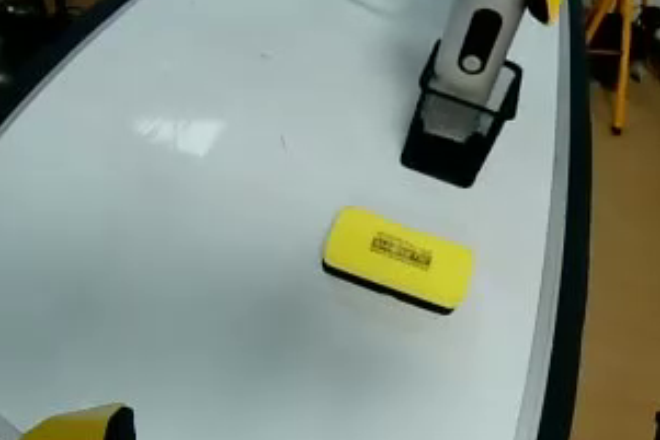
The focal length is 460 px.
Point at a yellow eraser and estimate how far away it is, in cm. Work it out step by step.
Position in the image: (380, 255)
Edges: (330, 236), (468, 285)
Size in the image = sqrt((468 - 330)**2 + (285 - 236)**2) = 146 px
True size ~ 10.9 cm
Depth = focal length * true size / size in the image = 460 * 10.9 / 146 = 34.3 cm
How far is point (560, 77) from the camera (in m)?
0.556
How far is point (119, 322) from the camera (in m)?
0.294
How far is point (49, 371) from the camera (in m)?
0.259
